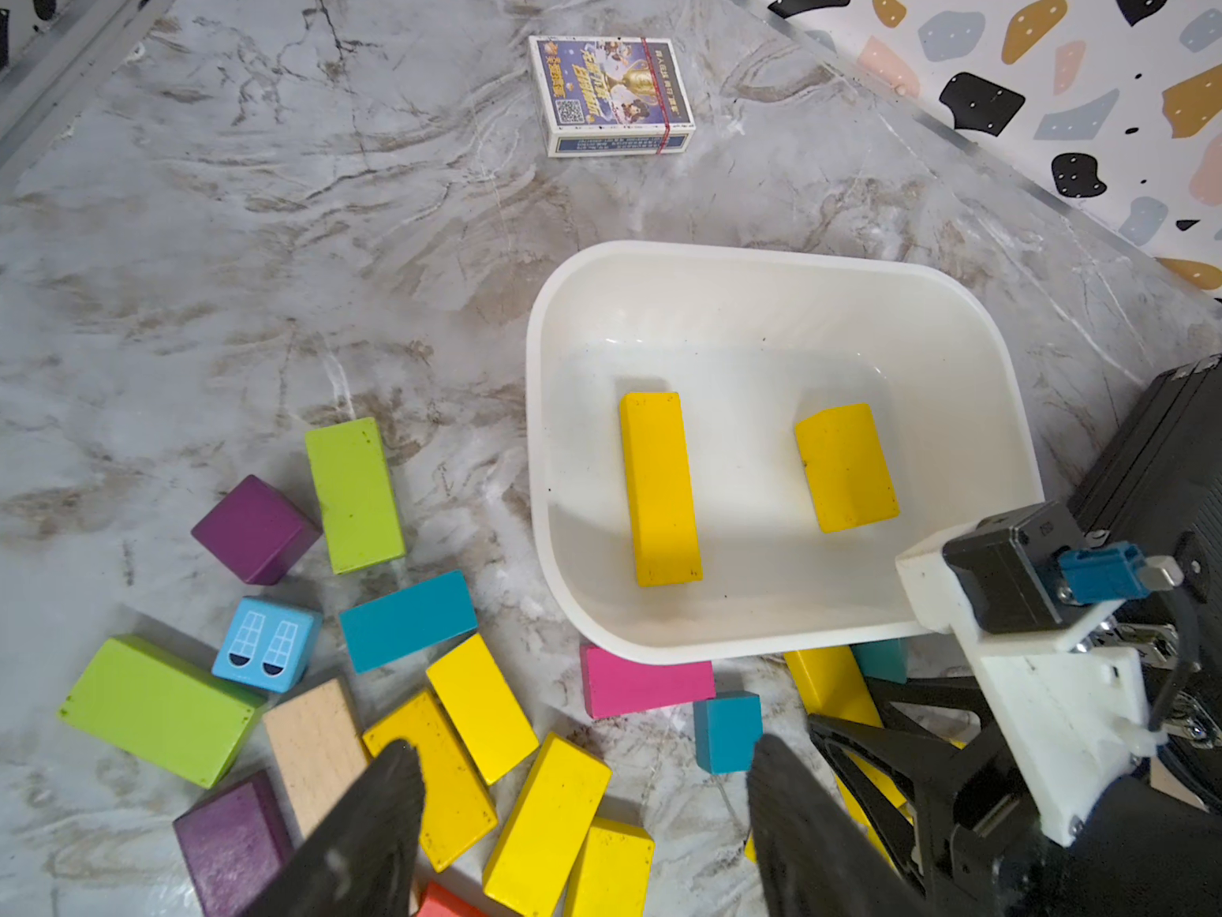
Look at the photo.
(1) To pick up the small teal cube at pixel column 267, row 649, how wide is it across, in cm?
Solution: ~3.1 centimeters
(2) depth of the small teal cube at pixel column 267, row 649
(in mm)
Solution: ~205 millimeters
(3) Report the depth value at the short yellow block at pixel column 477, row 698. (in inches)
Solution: ~8.5 inches
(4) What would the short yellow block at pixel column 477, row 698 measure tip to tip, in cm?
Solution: ~5.0 centimeters
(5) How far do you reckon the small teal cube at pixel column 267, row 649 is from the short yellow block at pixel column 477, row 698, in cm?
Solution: ~8.3 centimeters
